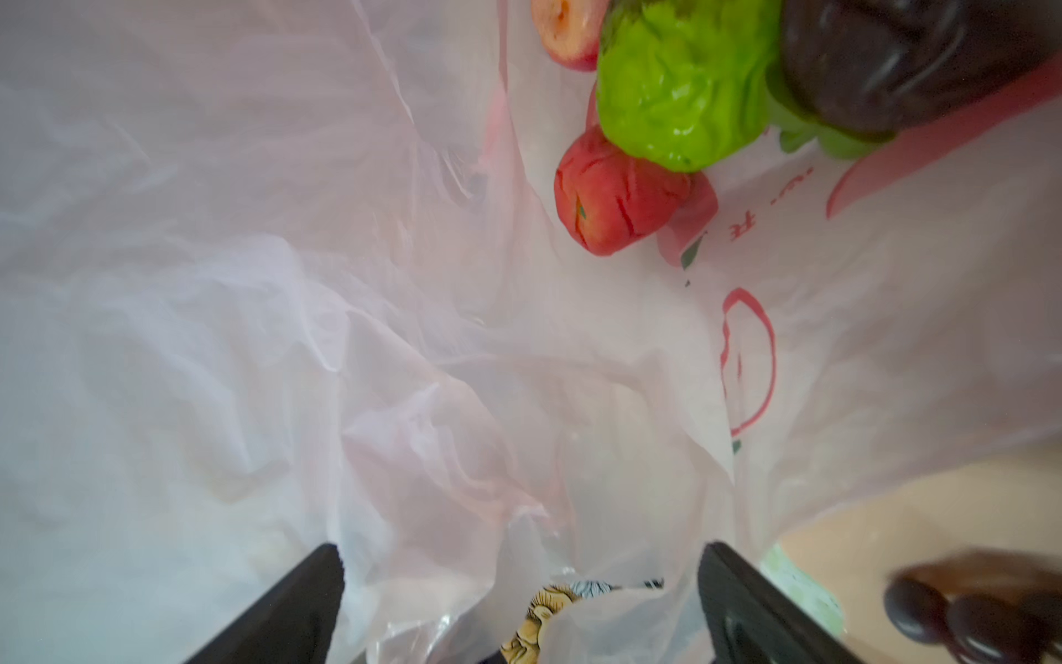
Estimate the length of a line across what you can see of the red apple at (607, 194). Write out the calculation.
Physical span ≈ 6.9 cm
Opposite edges: (556, 171), (666, 222)
Span in the image = sqrt((666 - 556)^2 + (222 - 171)^2) = 121 px
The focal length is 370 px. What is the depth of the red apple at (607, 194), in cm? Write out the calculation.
Distance = focal length * physical span / span in the image = 370 * 6.9 / 121 = 21.1 cm
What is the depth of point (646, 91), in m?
0.135
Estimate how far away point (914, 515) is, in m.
0.115
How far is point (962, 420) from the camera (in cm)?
8.6
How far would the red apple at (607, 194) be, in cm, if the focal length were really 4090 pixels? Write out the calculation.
Distance = focal length * physical span / span in the image = 4090 * 6.9 / 121 = 233.2 cm
